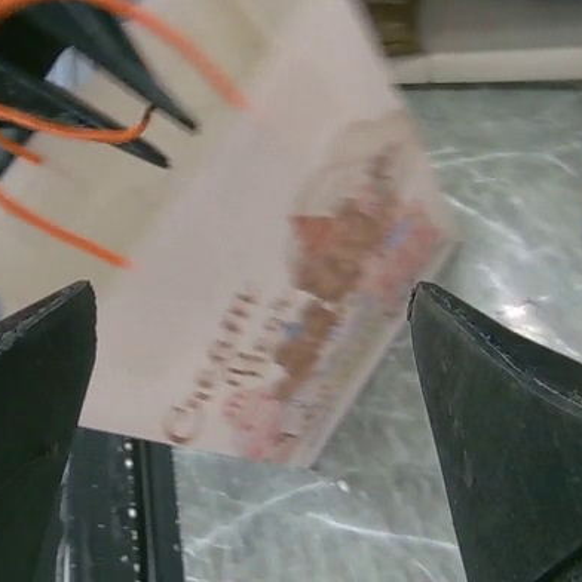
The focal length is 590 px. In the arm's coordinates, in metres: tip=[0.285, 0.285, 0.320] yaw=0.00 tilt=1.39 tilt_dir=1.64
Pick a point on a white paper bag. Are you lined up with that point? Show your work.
White paper bag: at (291, 226)
Spot straight below the gripper: (436, 451)
Offset right in the picture ≈ -0.028 m
Offset up in the picture ≈ 0.078 m
Picture right, in the arm's axes = (cos(yaw), sin(yaw)) = (cos(0.00), sin(0.00)) = (1.000, 0.000)
Picture up, in the arm's axes = (-sin(yaw), cos(yaw)) = (0.000, 1.000)
Move = offset right × picture right + offset up × picture up = -0.028 × (1.000, 0.000) + 0.078 × (0.000, 1.000) = (-0.028, 0.078) m
Target = tip + move = (0.285, 0.285) + (-0.028, 0.078) = (0.257, 0.363) m
Distance to move = √((-0.028)² + 0.078²) = 0.083 m
Lined up (within 0.02 m)? 0.083 ≥ 0.02, so no
